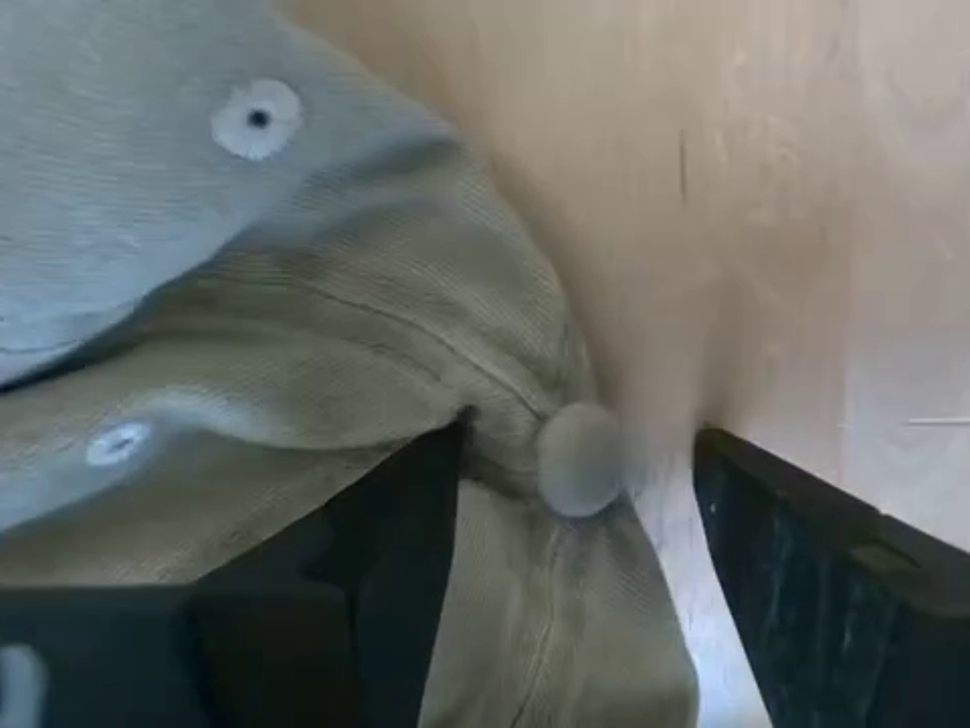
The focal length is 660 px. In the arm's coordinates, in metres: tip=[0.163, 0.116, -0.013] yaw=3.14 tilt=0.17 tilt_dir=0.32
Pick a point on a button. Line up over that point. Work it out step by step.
Button: pixel (580, 456)
Spot straight below the gripper: (582, 475)
Error right in the image ≈ 0.000 m
Error up in the image ≈ 0.011 m
Image right, in the arm's axes = (cos(yaw), sin(yaw)) = (cos(3.14), sin(3.14)) = (-1.000, 0.002)
Image up, in the arm's axes = (-sin(yaw), cos(yaw)) = (-0.002, -1.000)
Move = error right · image right + error up · image up = 0.000 · (-1.000, 0.002) + 0.011 · (-0.002, -1.000) = (0.000, -0.011) m
Target = tip + move = (0.163, 0.116) + (0.000, -0.011) = (0.163, 0.105) m
Length of the move = √(0.000² + (-0.011)²) = 0.011 m
Lined up before moving (within 0.02 m)? 0.011 < 0.02, so yes
